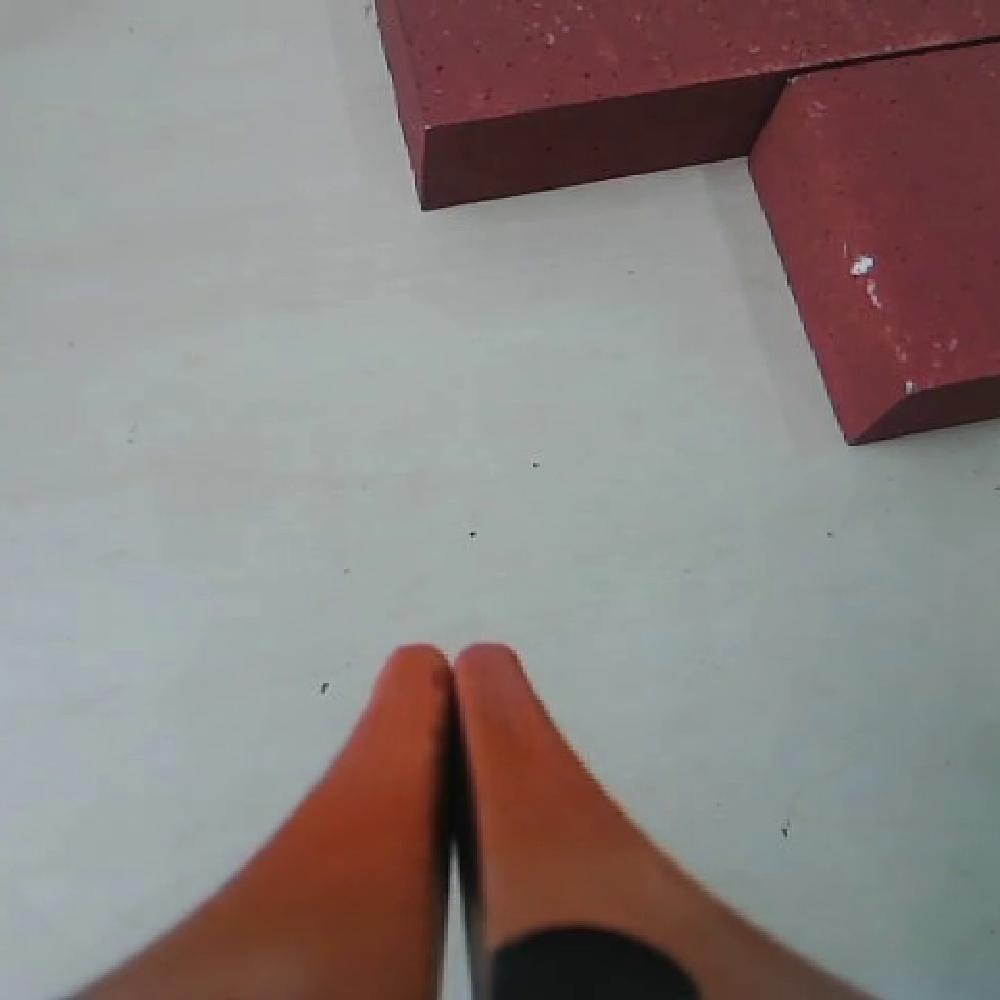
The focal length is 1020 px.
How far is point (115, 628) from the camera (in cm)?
33.5
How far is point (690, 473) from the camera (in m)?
0.360
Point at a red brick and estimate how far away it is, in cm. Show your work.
Location: (932, 186)
Edge pixels: (923, 57), (981, 417)
Span in pixels = √((981 - 923)² + (417 - 57)²) = 365 px
Physical span ≈ 12.5 cm
Depth = focal length × physical span / span in pixels = 1020 × 12.5 / 365 = 34.9 cm
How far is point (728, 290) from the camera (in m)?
0.384
